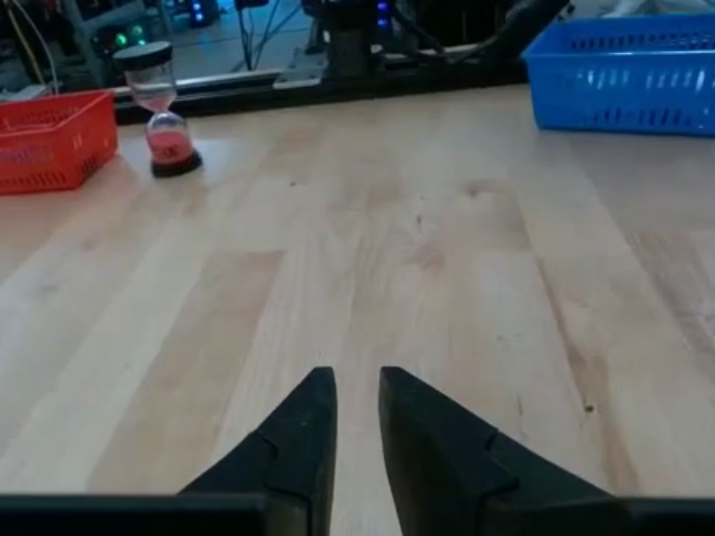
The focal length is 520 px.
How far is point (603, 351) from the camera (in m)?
0.212
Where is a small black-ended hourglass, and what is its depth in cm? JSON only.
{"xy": [143, 61], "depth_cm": 39.4}
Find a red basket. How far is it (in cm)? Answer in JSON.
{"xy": [24, 146], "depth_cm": 43.1}
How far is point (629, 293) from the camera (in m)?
0.237
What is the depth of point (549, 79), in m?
0.370
